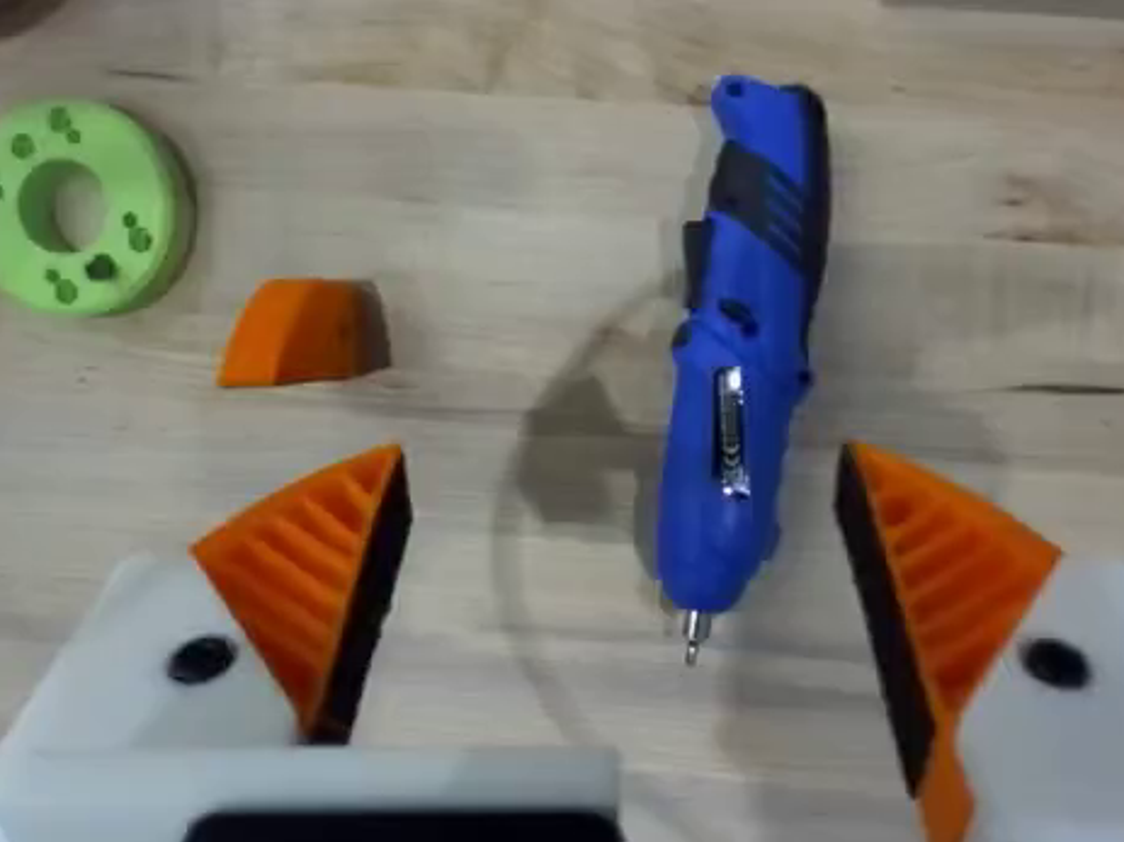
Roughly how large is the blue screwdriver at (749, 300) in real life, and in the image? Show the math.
Real size ≈ 19.8 cm
Endpoints: (721, 613), (769, 83)
Size in the image = √((769 - 721)² + (613 - 83)²) = 532 px
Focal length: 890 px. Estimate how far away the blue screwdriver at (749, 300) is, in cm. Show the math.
Distance from the camera = focal length · real size / size in the image = 890 · 19.8 / 532 = 33.1 cm
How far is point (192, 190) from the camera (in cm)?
37.4
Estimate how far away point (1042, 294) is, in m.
0.358
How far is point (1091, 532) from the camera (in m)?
0.364
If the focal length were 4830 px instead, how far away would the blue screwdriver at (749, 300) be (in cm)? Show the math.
Distance from the camera = focal length · real size / size in the image = 4830 · 19.8 / 532 = 179.8 cm
